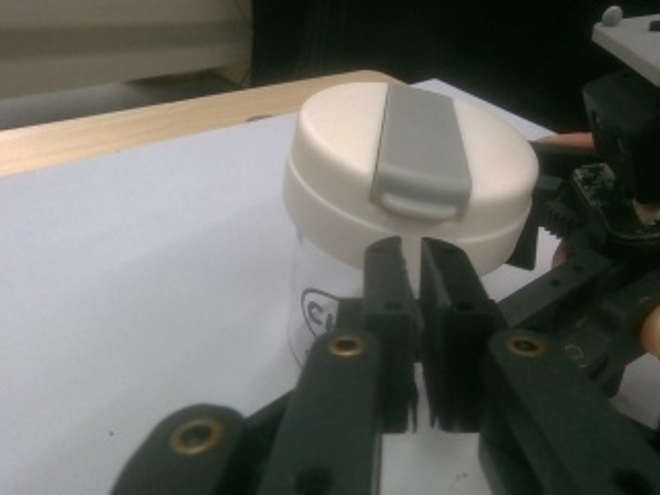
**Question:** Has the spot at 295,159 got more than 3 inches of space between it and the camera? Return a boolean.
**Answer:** True

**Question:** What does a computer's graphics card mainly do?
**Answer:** It processes and produces the images shown on the screen.

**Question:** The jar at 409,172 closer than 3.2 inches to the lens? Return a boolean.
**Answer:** False

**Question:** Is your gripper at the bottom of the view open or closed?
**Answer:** Almost closed

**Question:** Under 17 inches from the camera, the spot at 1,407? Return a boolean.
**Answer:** True

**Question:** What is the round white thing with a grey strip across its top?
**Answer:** It is the lid of a clear container.

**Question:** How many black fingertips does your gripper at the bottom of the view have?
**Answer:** Two

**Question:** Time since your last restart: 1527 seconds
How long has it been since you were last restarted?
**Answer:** 1527 seconds

